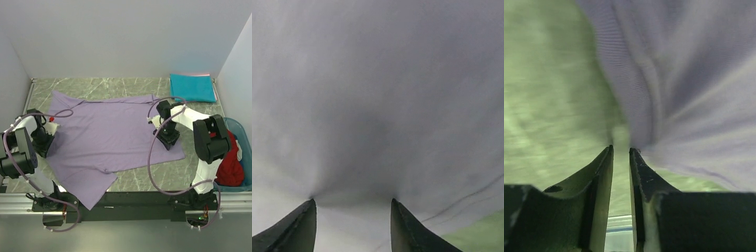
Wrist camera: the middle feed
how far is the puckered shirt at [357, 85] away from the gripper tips approx 6.9 cm
